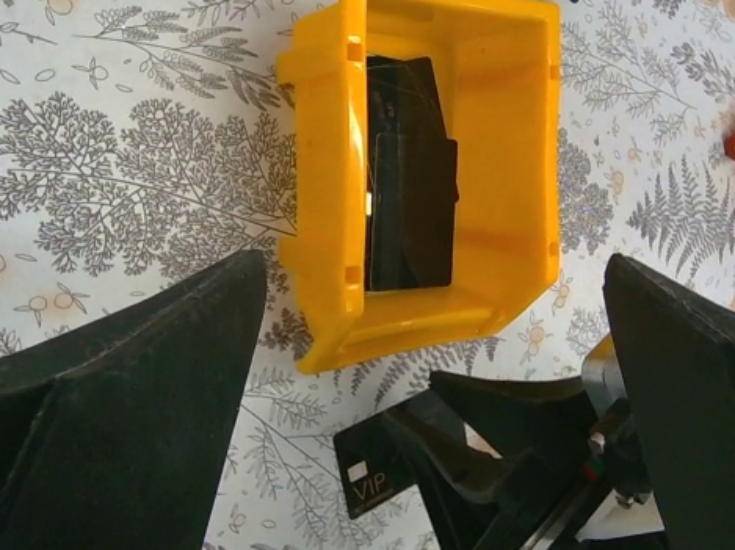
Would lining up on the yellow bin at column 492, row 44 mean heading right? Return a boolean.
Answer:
True
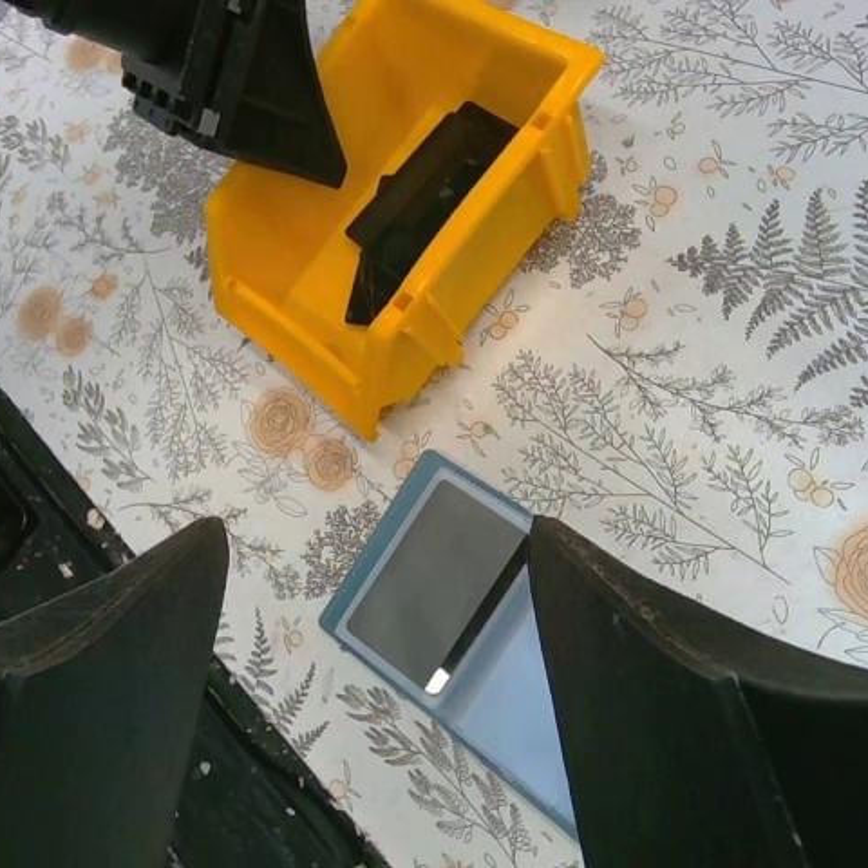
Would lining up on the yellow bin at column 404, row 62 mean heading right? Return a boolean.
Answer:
True
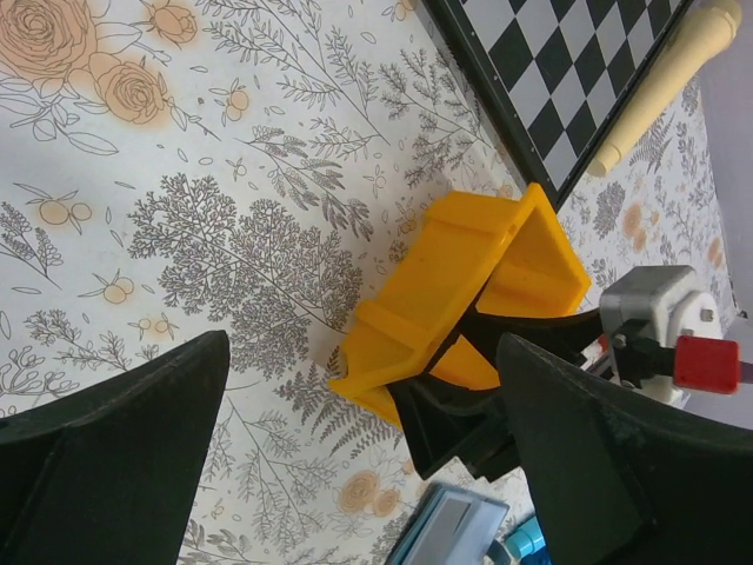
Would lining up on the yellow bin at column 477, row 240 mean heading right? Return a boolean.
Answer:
True
